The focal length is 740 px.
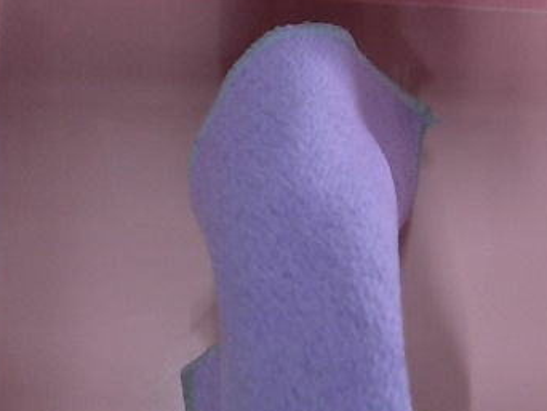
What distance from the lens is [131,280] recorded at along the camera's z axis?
303mm

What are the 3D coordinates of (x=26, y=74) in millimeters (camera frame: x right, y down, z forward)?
(-99, -53, 298)

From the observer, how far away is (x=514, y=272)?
308 mm

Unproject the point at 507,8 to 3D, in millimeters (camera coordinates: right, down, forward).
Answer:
(98, -82, 305)

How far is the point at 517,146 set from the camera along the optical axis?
0.31 meters

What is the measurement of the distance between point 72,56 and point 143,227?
0.07 metres

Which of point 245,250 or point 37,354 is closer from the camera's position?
point 245,250

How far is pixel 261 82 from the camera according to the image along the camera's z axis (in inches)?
8.02

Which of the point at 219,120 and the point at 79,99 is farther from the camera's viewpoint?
the point at 79,99

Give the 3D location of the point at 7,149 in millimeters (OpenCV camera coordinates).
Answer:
(-107, -23, 299)

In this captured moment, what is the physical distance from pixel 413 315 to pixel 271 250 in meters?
0.13

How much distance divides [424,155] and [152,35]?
12.2cm

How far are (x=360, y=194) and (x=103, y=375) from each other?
0.526 ft

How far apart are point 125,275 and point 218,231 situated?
112 millimetres

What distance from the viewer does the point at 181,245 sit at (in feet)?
0.99

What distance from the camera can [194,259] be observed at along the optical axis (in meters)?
0.30

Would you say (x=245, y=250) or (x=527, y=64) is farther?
(x=527, y=64)

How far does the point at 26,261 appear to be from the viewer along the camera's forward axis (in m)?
0.30

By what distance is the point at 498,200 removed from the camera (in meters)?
0.31

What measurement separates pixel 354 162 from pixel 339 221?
1.9 centimetres

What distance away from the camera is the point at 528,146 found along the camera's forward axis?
0.31 metres
